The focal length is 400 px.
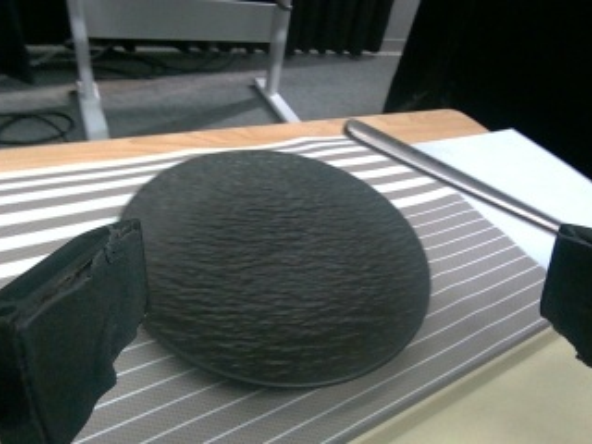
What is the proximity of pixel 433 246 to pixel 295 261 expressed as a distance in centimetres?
12.6

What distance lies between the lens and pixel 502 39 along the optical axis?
1117 mm

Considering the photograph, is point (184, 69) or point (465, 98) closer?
point (465, 98)

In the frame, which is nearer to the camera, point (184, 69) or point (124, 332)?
point (124, 332)

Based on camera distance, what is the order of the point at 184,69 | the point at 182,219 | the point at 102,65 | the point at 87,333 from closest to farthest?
the point at 87,333
the point at 182,219
the point at 102,65
the point at 184,69

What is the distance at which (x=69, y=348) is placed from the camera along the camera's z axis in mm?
64

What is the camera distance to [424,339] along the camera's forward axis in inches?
10.22

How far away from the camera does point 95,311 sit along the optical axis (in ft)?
0.232

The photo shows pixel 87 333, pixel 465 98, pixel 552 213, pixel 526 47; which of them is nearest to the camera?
pixel 87 333

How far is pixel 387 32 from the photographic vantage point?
2.569m

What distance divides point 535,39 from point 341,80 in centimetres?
123.6

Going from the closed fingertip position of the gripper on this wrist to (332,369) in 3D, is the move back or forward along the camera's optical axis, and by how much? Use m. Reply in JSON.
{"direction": "forward", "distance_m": 0.097}

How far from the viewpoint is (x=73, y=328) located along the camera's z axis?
6.5 centimetres

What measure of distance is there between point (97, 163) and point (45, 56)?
1.636 meters

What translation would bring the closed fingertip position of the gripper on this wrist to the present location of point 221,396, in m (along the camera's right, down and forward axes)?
(-0.052, 0.083, 0.096)

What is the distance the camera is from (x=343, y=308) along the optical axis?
0.835 ft

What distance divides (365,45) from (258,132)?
7.680 ft

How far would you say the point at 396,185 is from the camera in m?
0.389

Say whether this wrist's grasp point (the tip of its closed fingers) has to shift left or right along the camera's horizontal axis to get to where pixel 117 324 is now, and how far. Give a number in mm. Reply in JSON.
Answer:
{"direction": "left", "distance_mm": 47}

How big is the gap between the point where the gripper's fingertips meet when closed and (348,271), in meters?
0.170

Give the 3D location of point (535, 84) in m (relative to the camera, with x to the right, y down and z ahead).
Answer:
(0.649, -0.374, 1.063)

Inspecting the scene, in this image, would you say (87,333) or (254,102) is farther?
(254,102)

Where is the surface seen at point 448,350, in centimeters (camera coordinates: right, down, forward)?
(9.9, 8.3, 25.7)

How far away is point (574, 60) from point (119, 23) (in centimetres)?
143.0

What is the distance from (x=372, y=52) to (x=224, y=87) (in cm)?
119.0

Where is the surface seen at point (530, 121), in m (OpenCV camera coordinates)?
(0.652, -0.281, 1.095)

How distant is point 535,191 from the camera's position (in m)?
0.432
